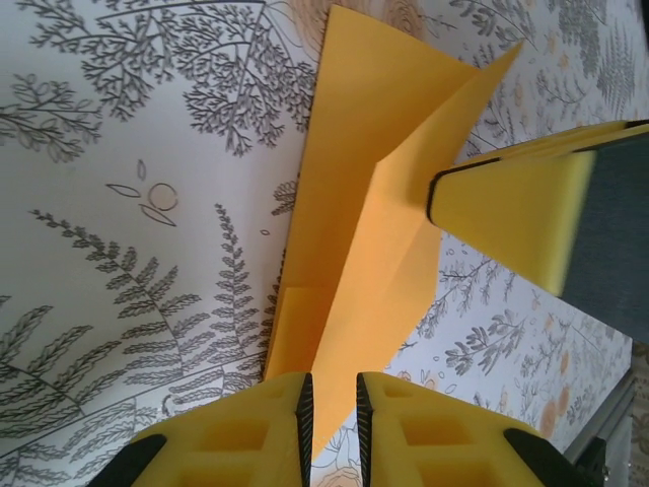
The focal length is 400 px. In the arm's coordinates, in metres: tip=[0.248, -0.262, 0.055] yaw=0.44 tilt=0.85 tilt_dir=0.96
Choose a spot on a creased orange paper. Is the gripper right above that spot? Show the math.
Creased orange paper: pixel (398, 106)
Where the gripper would land: (241, 348)
Error right in the picture ≈ 0.063 m
Error up in the picture ≈ 0.083 m
Picture right, in the arm's axes = (cos(yaw), sin(yaw)) = (cos(0.44), sin(0.44)) = (0.905, 0.426)
Picture up, in the arm's axes = (-sin(yaw), cos(yaw)) = (-0.426, 0.905)
Move = error right × picture right + error up × picture up = 0.063 × (0.905, 0.426) + 0.083 × (-0.426, 0.905) = (0.022, 0.102) m
Goal = tip + move = (0.248, -0.262) + (0.022, 0.102) = (0.270, -0.160) m
Length of the move = √(0.022² + 0.102²) = 0.104 m
Lined up (within 0.02 m)? 0.104 ≥ 0.02, so no
